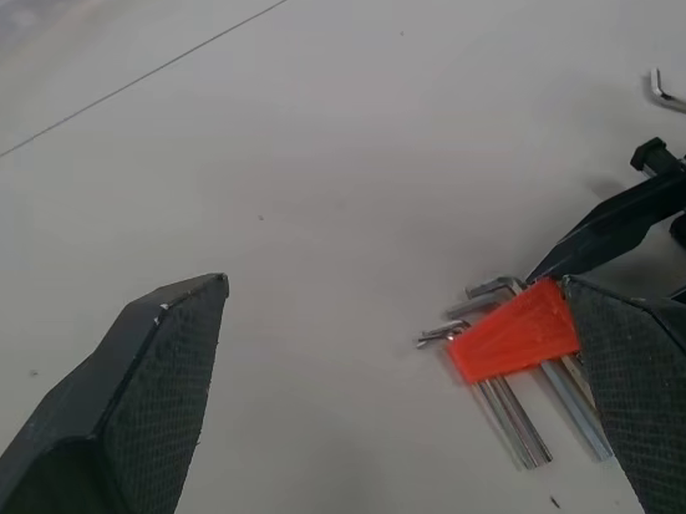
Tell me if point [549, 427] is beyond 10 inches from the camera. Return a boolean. False
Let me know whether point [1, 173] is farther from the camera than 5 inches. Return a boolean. True
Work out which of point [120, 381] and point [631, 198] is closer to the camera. Going with point [120, 381].
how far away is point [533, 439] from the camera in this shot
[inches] Roughly 6.1 inches from the viewpoint.
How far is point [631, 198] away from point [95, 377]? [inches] It comes to 6.9 inches.
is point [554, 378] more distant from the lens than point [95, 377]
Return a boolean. True
